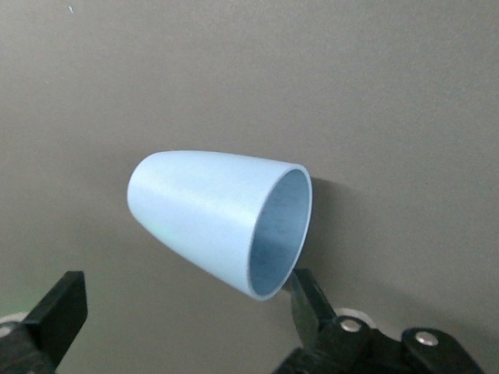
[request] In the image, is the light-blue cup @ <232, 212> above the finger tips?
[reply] Yes.
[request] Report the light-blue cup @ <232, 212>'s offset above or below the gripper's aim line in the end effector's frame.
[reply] Go 0.036 meters up.
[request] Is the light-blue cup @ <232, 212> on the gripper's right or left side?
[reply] My answer: right.
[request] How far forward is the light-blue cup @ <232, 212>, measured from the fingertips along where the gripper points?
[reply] That'd be 0.010 meters.
